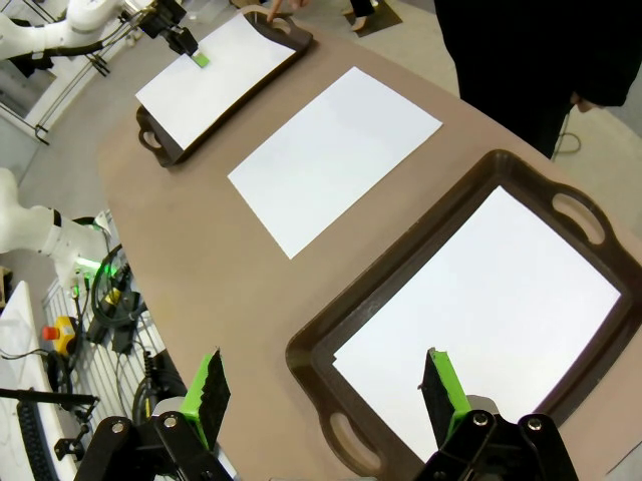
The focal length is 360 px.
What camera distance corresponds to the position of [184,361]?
50.7 cm

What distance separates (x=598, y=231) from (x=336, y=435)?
399 millimetres

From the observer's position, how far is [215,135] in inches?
25.56

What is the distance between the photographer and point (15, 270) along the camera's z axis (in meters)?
2.600

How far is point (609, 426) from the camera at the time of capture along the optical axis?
0.282m

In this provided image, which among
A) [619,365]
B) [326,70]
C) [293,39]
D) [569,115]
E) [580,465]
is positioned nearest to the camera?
[580,465]

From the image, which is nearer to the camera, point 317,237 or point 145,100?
point 317,237

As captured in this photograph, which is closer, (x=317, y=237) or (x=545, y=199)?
(x=545, y=199)

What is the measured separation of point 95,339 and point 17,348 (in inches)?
16.60

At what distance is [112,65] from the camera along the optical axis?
3151mm

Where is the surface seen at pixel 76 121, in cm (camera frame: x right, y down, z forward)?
(-256.7, -135.4, 299.3)

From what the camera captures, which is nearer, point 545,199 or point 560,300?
point 560,300

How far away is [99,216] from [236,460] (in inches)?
31.54

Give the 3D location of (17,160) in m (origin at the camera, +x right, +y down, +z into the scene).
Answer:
(-3.723, -1.106, 3.180)

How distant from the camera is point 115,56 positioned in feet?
10.571

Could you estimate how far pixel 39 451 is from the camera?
0.616m

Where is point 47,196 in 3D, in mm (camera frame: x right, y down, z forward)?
(-2600, -516, 2699)

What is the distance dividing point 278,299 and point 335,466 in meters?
0.232

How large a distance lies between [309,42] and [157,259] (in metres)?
0.494

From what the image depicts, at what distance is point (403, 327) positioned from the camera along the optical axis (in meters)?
0.412

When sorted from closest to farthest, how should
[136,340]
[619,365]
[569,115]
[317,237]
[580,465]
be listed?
[580,465]
[619,365]
[317,237]
[136,340]
[569,115]

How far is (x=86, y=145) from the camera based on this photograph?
2669 millimetres

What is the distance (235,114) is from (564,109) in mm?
684
